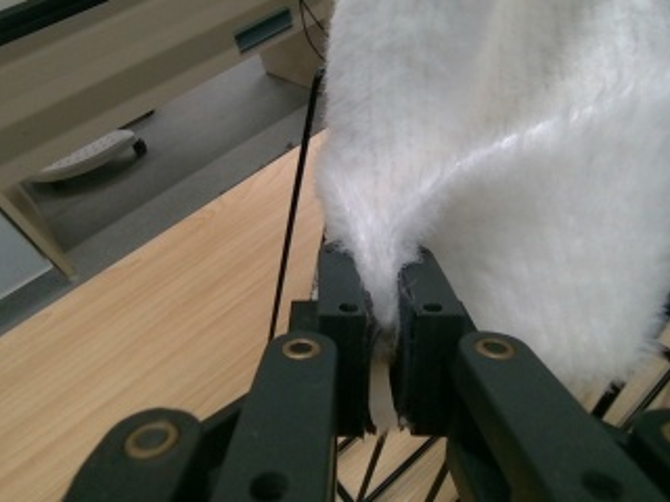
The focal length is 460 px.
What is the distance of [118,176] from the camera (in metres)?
1.70

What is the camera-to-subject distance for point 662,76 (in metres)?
0.10

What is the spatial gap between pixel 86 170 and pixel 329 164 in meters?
1.80

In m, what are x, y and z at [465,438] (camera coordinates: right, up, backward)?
(0.020, -0.028, -0.068)

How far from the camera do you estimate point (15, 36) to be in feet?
2.50

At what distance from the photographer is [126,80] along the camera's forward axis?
4.014ft

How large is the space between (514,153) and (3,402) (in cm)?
39.0

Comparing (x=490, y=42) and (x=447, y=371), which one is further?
(x=490, y=42)

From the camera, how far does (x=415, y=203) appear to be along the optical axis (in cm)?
9.9

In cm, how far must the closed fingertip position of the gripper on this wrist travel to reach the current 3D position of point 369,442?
18.1

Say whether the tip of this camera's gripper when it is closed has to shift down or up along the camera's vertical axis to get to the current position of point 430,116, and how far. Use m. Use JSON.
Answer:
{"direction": "up", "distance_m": 0.037}

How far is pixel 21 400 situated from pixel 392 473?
27.4cm

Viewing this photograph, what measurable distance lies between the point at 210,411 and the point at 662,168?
0.27 m

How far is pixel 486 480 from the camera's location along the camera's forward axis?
63 millimetres

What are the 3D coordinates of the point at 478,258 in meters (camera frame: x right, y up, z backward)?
(0.033, -0.002, -0.106)

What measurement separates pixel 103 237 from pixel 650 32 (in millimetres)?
1577

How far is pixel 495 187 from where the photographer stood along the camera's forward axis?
0.330ft

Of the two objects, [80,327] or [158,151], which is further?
[158,151]

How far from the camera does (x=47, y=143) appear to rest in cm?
116.3

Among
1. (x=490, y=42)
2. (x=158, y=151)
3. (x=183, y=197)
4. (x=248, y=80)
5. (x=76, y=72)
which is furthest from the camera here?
(x=248, y=80)

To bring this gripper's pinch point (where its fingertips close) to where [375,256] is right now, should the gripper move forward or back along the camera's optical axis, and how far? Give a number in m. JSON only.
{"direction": "back", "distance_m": 0.018}

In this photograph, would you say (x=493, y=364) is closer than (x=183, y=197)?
Yes

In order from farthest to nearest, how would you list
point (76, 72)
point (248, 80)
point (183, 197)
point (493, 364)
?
point (248, 80)
point (183, 197)
point (76, 72)
point (493, 364)

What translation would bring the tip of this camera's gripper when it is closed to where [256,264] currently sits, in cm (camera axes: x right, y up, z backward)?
(-7.3, -0.4, -26.4)

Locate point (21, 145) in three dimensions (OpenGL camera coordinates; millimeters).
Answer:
(-795, 269, -1128)

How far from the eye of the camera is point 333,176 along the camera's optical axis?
10.2cm
